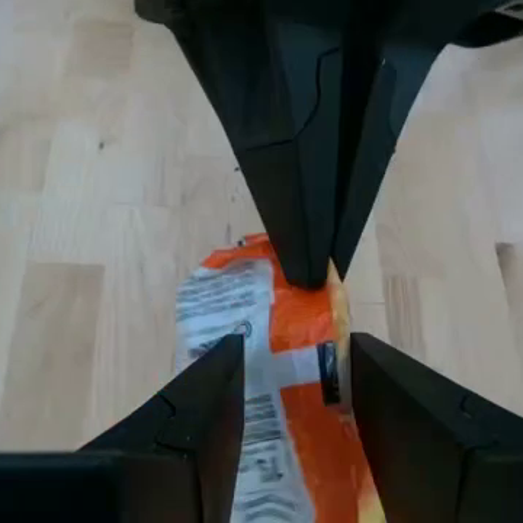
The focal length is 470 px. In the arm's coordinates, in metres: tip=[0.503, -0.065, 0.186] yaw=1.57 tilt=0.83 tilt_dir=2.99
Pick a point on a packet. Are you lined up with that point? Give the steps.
Packet: at (260, 379)
Where the gripper would land if lowered straight down: (292, 348)
Offset right in the image: about -0.007 m
Offset up in the image: about -0.007 m
Image right, in the arm's axes = (cos(yaw), sin(yaw)) = (cos(1.57), sin(1.57)) = (0.001, 1.000)
Image up, in the arm's axes = (-sin(yaw), cos(yaw)) = (-1.000, 0.001)
Move = offset right * image right + offset up * image up = -0.007 * (0.001, 1.000) + (-0.007) * (-1.000, 0.001) = (0.007, -0.007) m
New position = tip + move = (0.503, -0.065) + (0.007, -0.007) = (0.510, -0.072) m
Length of the move = sqrt(0.007^2 + (-0.007)^2) = 0.010 m
Lined up (within 0.02 m)? 0.010 < 0.02, so yes
